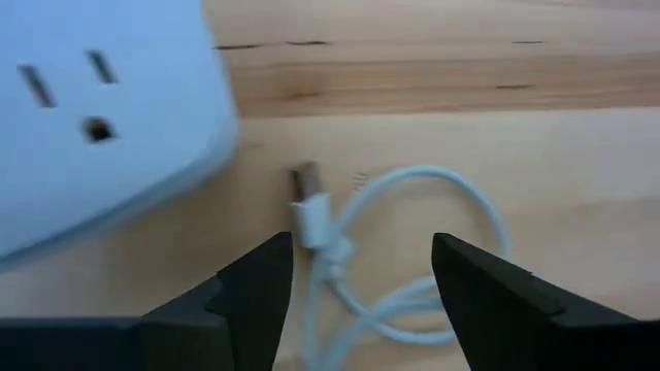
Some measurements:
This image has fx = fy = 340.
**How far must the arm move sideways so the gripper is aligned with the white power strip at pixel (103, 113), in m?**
left 0.058

